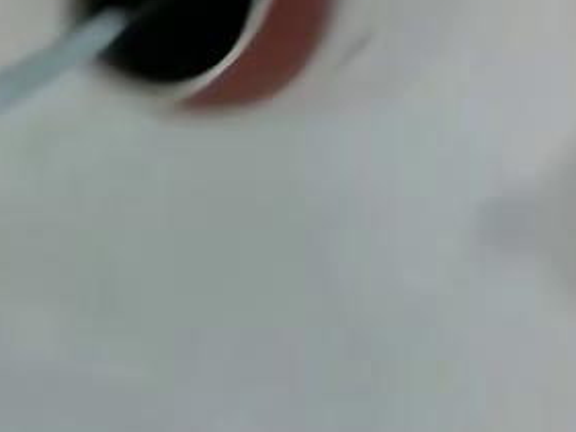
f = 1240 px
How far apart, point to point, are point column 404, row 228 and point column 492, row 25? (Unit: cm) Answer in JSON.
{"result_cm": 8.6}
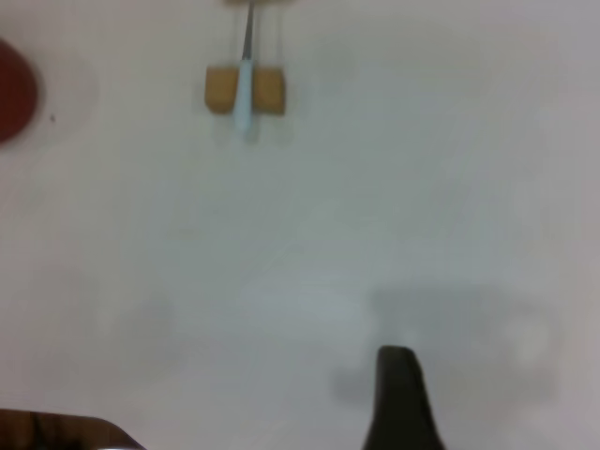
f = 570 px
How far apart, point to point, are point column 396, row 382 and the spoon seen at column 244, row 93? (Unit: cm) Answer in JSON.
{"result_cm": 37.3}
